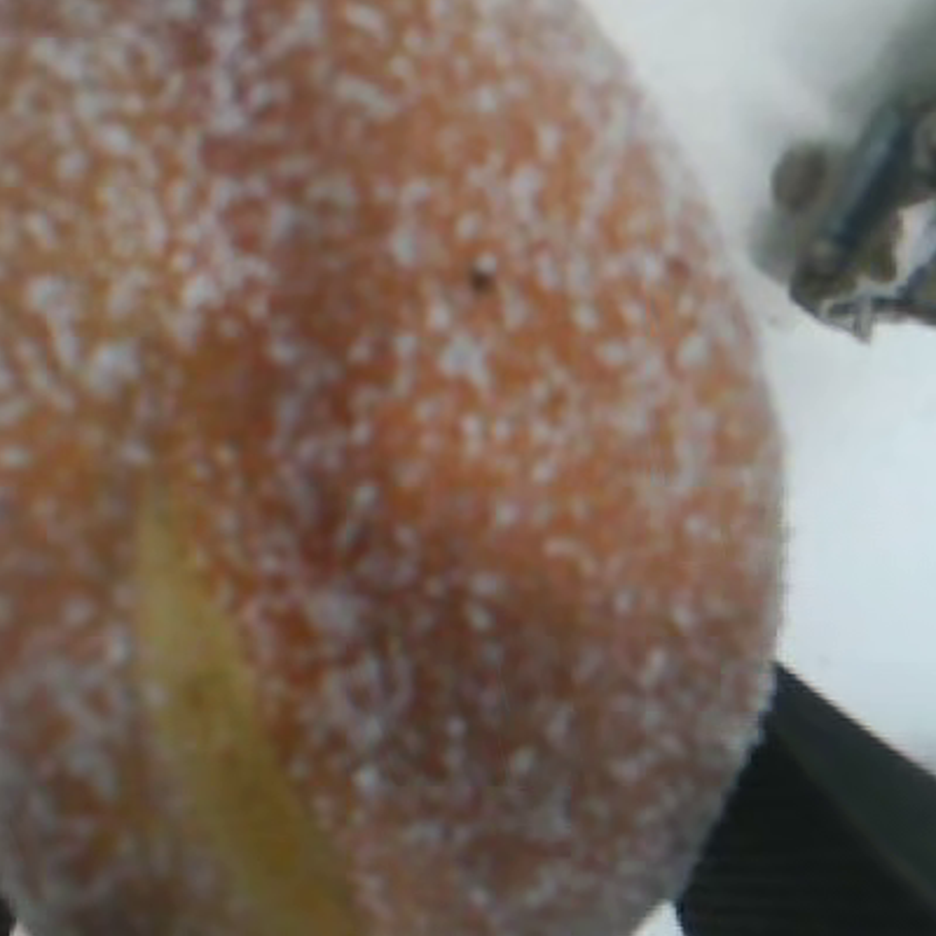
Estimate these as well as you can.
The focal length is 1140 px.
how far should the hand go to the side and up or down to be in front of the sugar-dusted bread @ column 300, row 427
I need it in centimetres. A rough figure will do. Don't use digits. zero centimetres left and four centimetres up
